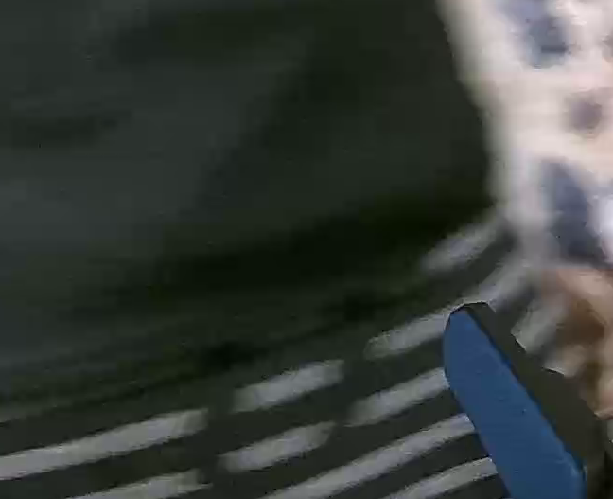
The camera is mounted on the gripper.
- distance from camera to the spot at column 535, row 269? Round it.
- 15 centimeters
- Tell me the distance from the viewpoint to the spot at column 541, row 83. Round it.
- 15 centimeters
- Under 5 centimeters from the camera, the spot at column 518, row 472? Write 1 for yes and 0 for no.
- 0
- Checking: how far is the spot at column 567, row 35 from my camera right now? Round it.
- 15 centimeters
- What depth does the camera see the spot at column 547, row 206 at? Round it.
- 15 centimeters
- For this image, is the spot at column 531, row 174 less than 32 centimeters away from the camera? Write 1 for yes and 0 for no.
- 1
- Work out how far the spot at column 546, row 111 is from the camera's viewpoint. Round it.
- 15 centimeters
